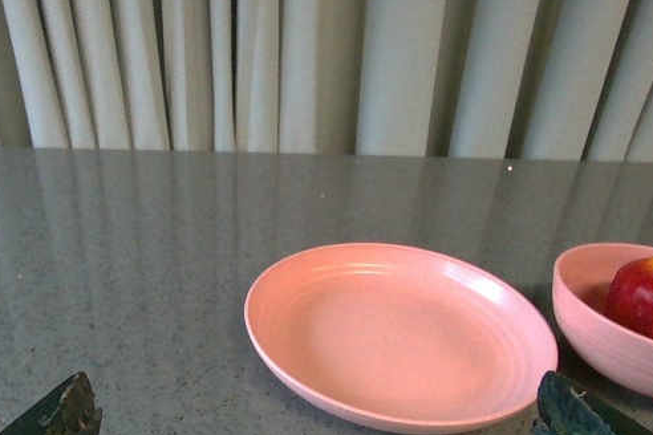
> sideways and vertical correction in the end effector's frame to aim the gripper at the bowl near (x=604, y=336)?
7.2 inches right, 4.3 inches down
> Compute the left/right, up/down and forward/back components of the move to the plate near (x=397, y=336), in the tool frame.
3.4 inches right, 6.0 inches down, 8.4 inches forward
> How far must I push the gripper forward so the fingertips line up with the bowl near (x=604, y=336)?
roughly 6.2 inches
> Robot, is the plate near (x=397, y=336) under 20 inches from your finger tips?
yep
